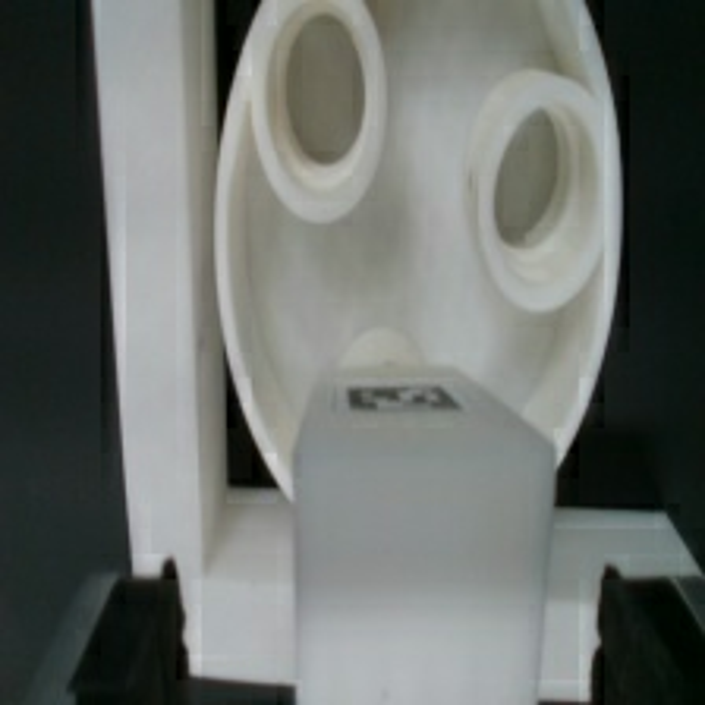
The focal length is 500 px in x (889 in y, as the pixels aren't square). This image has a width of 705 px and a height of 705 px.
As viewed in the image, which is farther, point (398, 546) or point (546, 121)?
point (546, 121)

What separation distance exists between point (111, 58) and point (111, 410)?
7.4cm

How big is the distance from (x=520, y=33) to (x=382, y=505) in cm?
9.8

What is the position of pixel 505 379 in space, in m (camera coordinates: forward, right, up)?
(0.156, 0.046, -0.006)

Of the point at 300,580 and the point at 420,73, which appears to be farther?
the point at 420,73

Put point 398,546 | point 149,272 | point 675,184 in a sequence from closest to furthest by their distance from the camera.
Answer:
point 398,546, point 149,272, point 675,184

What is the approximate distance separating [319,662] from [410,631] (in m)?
0.014

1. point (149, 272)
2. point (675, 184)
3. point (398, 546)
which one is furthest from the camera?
point (675, 184)

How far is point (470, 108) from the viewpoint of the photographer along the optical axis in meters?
0.141

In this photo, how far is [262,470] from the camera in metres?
0.170

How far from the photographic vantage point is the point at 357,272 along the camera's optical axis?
150mm

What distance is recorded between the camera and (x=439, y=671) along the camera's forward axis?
0.075 meters

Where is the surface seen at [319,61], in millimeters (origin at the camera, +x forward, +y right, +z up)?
(141, -11, 46)

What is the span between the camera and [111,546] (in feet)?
0.575

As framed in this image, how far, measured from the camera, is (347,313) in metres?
0.153

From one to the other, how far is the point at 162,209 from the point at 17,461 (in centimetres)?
9.0

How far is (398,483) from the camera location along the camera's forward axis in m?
0.069

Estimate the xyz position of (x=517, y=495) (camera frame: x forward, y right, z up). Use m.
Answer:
(0.070, 0.022, -0.012)

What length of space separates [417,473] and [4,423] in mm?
159

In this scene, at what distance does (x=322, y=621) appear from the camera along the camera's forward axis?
7.3 centimetres

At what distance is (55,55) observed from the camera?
0.469 ft

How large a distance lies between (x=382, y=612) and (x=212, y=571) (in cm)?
8.9

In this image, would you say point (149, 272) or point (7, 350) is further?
point (7, 350)
